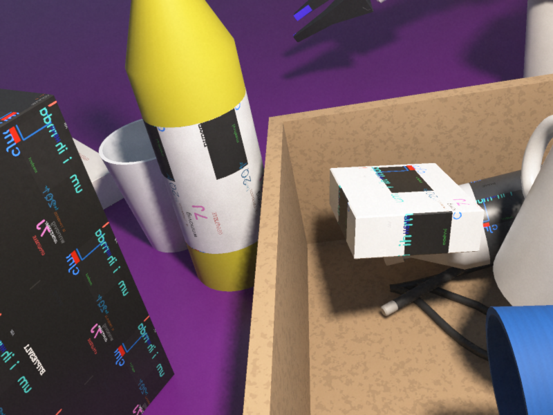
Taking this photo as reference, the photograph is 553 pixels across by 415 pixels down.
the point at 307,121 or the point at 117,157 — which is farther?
the point at 117,157

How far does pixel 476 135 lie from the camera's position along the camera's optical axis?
1.447ft

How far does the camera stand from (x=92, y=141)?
75.6 centimetres

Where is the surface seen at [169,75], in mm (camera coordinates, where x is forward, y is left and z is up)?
(373, 67, 82)

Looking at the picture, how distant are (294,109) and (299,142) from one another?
0.284m

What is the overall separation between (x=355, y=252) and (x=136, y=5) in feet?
0.665

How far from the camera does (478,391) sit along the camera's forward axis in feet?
1.184

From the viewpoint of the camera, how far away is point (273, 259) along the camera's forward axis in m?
0.313

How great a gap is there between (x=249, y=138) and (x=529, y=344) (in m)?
0.257

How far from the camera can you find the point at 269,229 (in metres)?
0.336

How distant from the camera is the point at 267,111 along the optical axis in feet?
2.410

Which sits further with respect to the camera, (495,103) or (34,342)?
(495,103)

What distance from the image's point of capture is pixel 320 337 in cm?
41.9

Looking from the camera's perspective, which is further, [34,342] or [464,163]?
[464,163]

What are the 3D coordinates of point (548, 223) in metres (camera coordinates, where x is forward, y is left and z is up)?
(0.263, -0.120, -0.007)

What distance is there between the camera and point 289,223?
0.392 meters

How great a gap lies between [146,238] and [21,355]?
25.7cm
